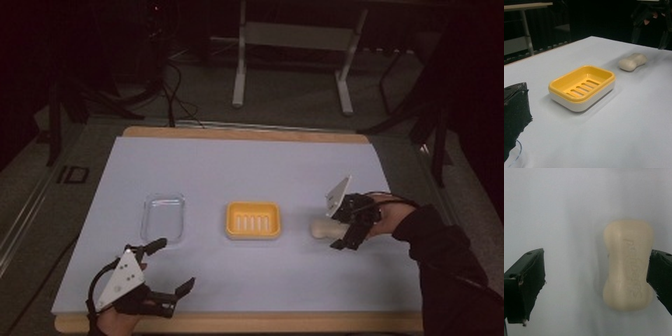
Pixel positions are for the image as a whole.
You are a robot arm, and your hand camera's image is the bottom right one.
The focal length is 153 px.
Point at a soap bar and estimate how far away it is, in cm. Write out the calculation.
Position in the image: (629, 264)
Endpoints: (627, 310), (628, 219)
Size in the image = sqrt((628 - 627)^2 + (310 - 219)^2) = 91 px
True size ≈ 9.2 cm
Depth = focal length * true size / size in the image = 153 * 9.2 / 91 = 15.5 cm
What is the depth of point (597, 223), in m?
0.173
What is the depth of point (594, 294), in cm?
17.8
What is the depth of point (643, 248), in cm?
14.5
